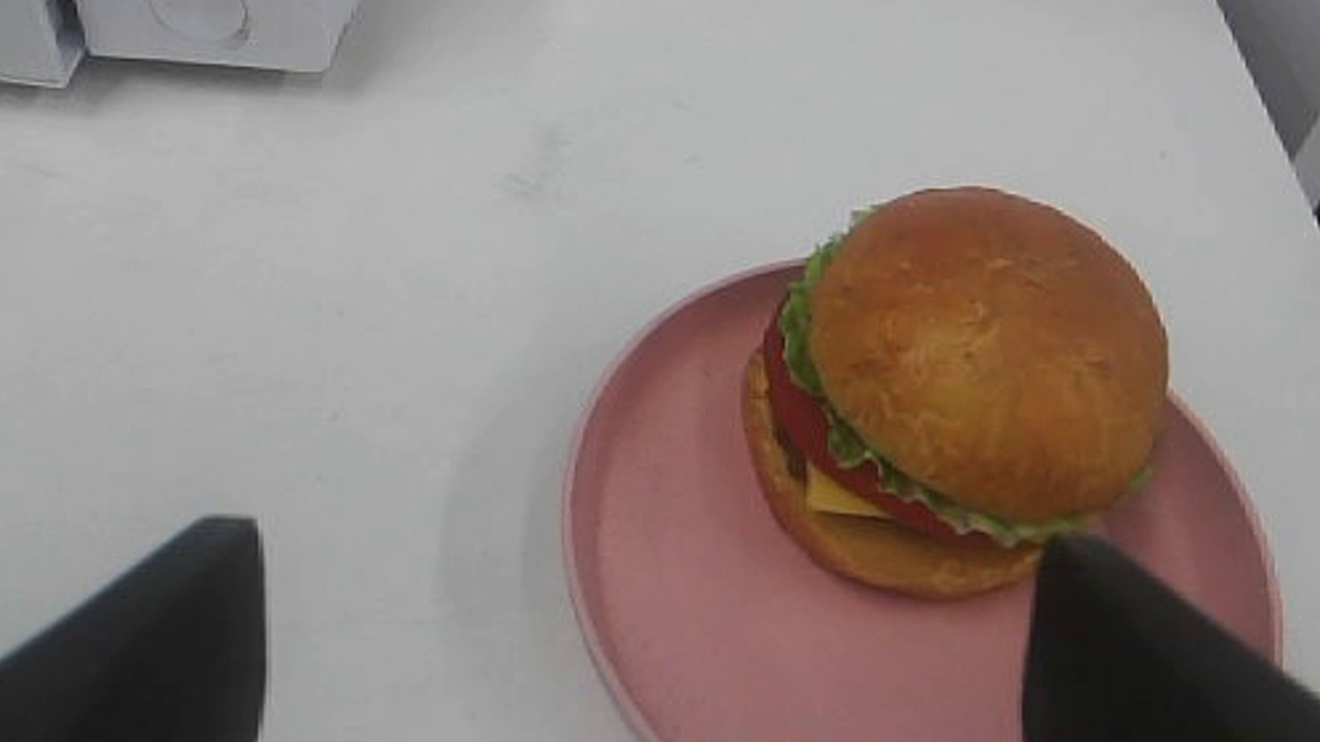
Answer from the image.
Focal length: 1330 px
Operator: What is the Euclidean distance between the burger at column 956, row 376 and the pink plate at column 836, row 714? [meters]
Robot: 0.096
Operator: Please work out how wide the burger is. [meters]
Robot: 0.114
